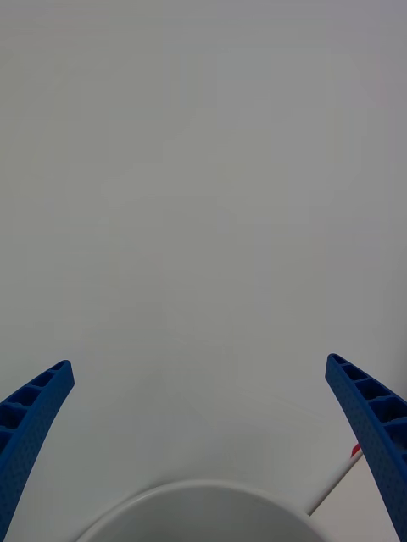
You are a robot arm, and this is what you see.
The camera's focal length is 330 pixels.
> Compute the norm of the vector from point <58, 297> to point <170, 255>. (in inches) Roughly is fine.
3 inches
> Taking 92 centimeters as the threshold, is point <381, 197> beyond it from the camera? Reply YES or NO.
NO
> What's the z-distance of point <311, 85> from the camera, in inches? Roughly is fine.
11 inches
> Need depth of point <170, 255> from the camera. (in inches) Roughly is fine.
9 inches
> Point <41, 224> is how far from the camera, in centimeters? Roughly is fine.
17 centimeters
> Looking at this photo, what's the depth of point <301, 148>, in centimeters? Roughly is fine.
29 centimeters
